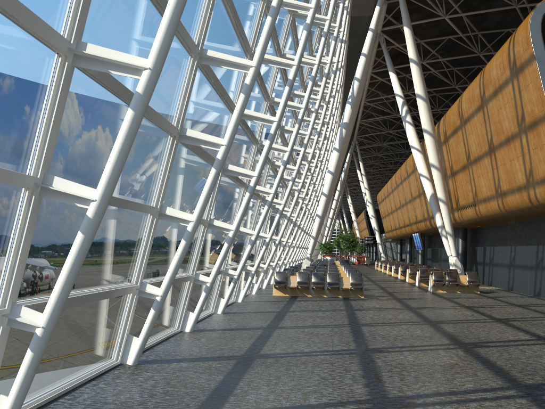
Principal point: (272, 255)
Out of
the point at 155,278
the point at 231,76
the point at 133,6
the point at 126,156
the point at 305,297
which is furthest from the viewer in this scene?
the point at 305,297

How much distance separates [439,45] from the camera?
3587 centimetres

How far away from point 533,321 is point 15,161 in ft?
38.4

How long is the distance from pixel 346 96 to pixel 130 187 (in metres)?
35.0

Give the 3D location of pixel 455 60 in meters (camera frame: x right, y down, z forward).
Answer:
(15.31, -16.27, 39.17)

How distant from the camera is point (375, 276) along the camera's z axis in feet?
104

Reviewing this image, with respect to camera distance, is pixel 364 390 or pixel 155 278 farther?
pixel 155 278

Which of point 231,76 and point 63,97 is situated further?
point 231,76

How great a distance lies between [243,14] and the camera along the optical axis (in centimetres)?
812

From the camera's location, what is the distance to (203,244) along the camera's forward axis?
931cm

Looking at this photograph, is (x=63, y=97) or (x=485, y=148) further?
(x=485, y=148)

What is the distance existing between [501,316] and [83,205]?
11.5 m

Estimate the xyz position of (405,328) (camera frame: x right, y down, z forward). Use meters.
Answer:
(2.87, 1.57, 10.13)

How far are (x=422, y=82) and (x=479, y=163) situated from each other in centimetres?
597

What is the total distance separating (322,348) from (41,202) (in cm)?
523

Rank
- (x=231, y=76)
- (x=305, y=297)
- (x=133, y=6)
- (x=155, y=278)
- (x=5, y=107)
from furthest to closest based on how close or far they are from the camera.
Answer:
(x=305, y=297)
(x=231, y=76)
(x=155, y=278)
(x=133, y=6)
(x=5, y=107)

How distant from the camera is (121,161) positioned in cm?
377

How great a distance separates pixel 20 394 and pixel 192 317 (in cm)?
541

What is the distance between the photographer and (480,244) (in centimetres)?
2514

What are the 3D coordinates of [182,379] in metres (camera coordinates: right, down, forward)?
(-1.13, 1.56, 5.88)

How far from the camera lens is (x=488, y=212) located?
18.7 metres

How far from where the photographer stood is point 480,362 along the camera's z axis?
704 centimetres

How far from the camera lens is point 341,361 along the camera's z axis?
22.9 feet
